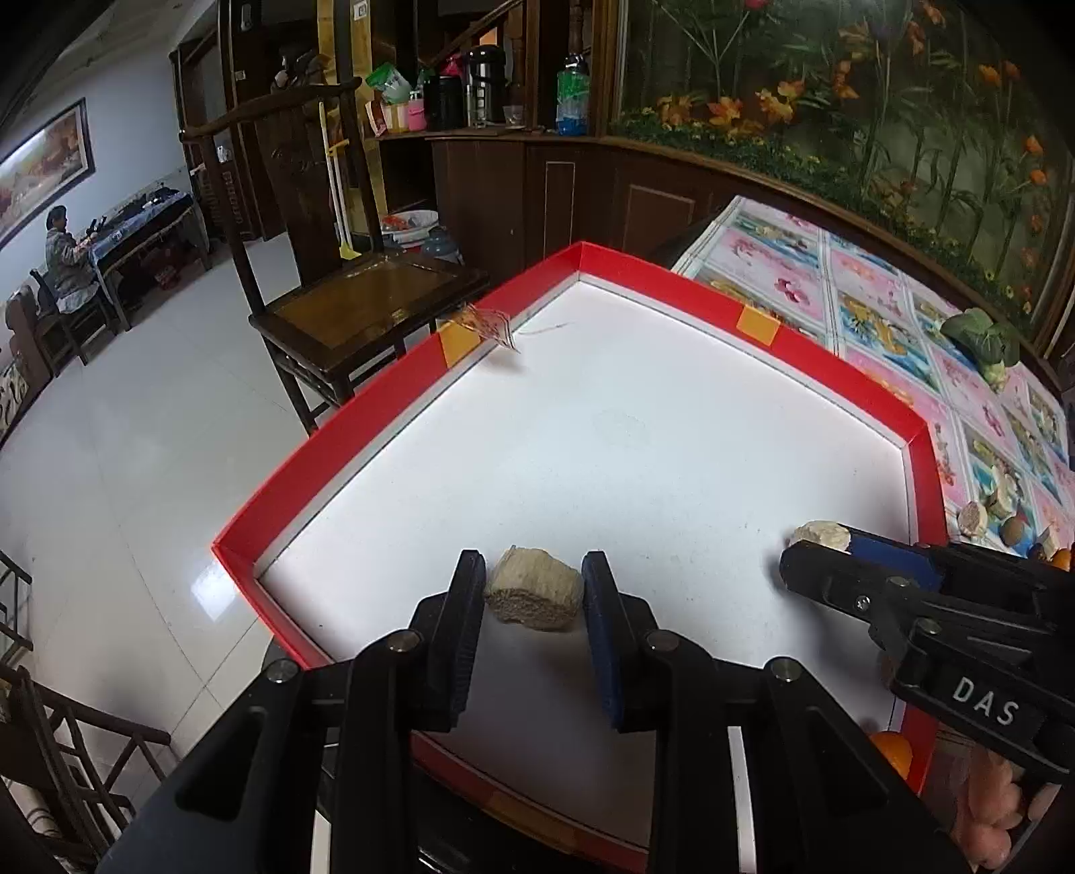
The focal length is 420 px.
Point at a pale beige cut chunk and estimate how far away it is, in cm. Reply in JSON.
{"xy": [535, 589], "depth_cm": 10.7}
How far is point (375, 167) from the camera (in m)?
1.498
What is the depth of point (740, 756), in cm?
9.4
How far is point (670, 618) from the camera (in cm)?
12.9
